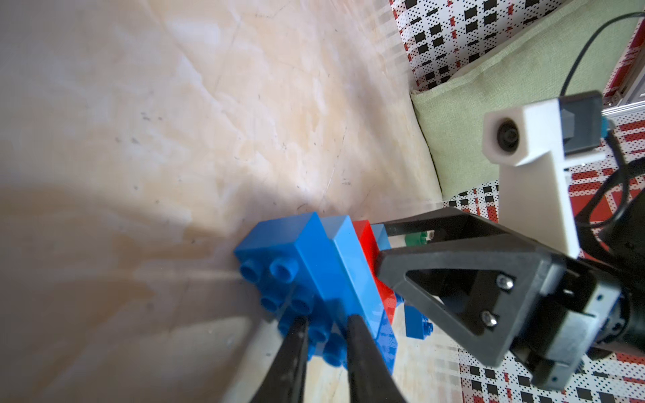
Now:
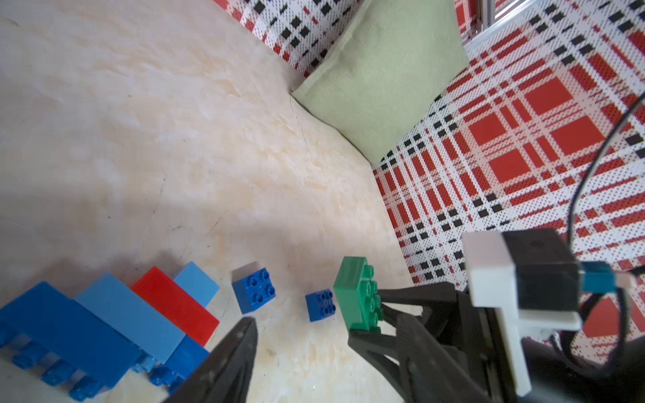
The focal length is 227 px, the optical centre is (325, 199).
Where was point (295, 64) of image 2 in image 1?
[413, 70]
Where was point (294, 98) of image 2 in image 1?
[411, 101]
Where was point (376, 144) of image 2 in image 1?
[462, 179]
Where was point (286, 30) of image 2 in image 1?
[422, 34]
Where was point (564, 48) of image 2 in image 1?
out of view
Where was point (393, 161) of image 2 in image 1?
[464, 202]
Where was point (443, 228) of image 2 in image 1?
hidden
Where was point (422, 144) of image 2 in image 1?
hidden
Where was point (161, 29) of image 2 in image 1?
out of view
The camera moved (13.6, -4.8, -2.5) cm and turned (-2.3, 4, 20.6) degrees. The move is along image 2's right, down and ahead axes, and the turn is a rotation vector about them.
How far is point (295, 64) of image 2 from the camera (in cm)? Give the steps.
Match in image 1: (413, 70)
Lens distortion: small, but non-square pixels can throw off triangulation
Estimated depth ≈ 61.0 cm
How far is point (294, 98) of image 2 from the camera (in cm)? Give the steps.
Match in image 1: (411, 101)
Lens distortion: small, but non-square pixels can throw off triangulation
Estimated depth ≈ 50.5 cm
